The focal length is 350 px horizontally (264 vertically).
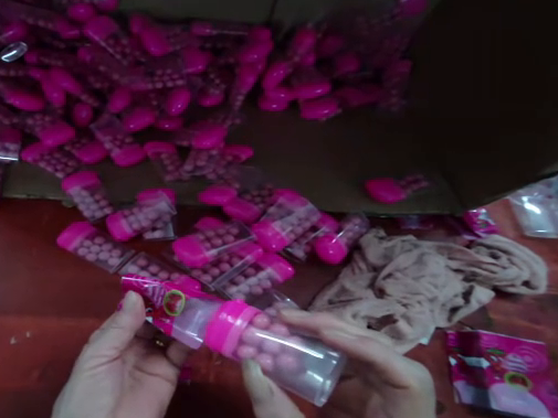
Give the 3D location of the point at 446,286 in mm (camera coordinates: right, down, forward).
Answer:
(129, 86, 351)

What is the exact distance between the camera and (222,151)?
0.376m

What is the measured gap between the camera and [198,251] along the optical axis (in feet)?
0.941

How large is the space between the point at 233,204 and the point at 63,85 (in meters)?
0.234

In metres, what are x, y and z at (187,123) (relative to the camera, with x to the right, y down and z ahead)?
(-0.103, -0.134, 0.396)

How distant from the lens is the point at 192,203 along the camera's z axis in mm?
350

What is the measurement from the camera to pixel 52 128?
1.057ft

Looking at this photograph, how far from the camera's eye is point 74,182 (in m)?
0.309

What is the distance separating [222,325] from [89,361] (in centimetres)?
8.0

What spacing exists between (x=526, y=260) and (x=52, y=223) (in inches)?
17.05

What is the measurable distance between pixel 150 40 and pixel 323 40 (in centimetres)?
21.3

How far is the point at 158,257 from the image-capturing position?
303mm

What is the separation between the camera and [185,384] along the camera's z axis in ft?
0.825

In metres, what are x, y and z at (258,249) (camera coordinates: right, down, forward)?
(-0.019, 0.047, 0.315)

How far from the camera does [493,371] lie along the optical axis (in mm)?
325

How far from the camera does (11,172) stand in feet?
0.982

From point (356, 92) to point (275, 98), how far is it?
10.0 cm

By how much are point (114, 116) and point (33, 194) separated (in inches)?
5.74
